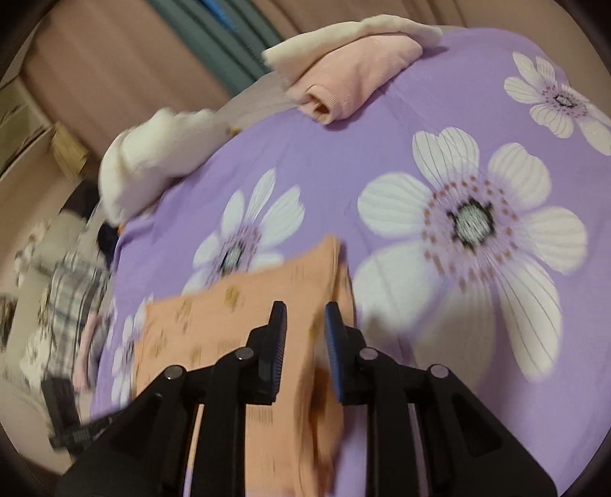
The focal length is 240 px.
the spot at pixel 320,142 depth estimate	30 centimeters
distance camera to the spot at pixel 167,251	45 centimeters
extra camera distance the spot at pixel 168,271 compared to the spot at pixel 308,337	25 centimeters
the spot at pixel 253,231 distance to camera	32 centimeters
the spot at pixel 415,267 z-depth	17 centimeters
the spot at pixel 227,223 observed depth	37 centimeters
